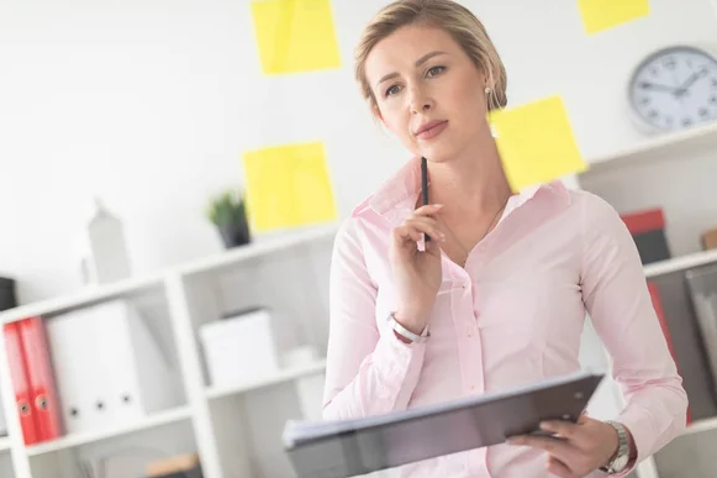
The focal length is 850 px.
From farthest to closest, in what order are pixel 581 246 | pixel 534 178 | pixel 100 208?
pixel 100 208 → pixel 534 178 → pixel 581 246

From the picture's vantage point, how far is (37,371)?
6.97ft

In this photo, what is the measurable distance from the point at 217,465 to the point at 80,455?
0.50 meters

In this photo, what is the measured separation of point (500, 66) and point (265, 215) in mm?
629

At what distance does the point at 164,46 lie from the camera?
2.32 m

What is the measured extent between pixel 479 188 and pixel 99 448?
61.7 inches

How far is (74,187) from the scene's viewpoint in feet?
7.78

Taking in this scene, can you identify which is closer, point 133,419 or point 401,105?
point 401,105

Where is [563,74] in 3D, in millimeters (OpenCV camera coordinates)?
(461, -369, 1901)

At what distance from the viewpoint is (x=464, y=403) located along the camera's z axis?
78cm

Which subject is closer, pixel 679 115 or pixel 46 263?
pixel 679 115

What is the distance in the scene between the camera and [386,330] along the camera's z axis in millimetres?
1025

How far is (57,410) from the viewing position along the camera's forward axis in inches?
84.5

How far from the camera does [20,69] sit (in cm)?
242

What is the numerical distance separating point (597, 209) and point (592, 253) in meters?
0.06

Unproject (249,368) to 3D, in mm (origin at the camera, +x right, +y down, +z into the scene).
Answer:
(-260, 310, 2021)

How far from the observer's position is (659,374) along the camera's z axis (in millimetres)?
1020

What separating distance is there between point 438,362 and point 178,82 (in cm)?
151

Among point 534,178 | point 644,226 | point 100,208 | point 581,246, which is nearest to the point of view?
point 581,246

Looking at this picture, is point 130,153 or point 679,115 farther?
point 130,153

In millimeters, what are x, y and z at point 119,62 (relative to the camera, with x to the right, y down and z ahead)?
(-665, -490, 2354)

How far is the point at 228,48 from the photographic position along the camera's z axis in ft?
7.46

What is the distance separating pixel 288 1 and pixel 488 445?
2.84 ft
